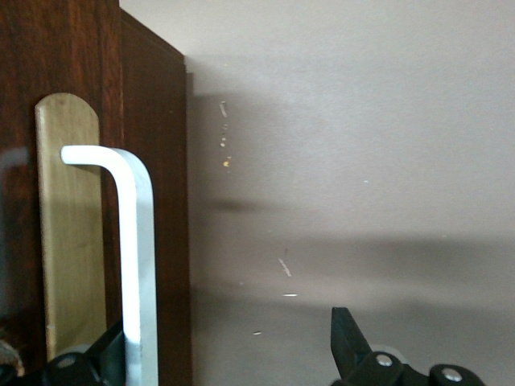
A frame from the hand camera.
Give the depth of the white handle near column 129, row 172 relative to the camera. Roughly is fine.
0.12 meters
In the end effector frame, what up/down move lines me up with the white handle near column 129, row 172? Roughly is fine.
Up by 0.08 meters
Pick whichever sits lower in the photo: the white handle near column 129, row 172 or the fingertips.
The fingertips
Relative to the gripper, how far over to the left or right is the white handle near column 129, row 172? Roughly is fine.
Left by 0.04 meters
